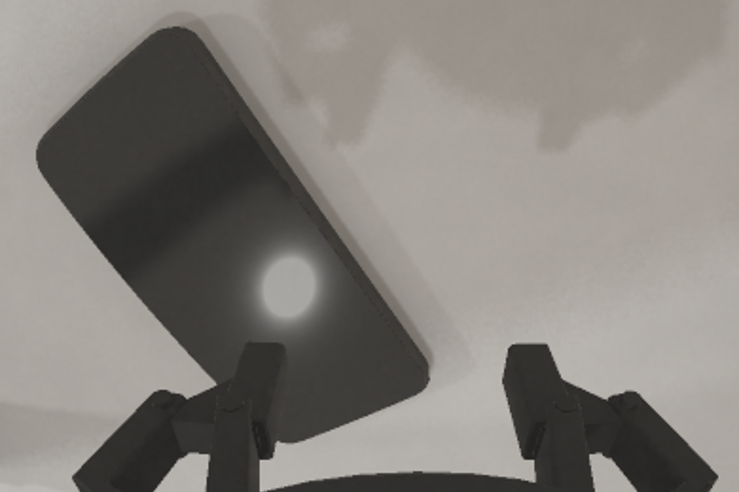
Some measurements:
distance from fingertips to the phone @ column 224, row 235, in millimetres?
~77 millimetres
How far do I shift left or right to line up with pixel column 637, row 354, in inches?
right 4.1 inches
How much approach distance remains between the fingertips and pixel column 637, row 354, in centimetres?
~6.1 centimetres
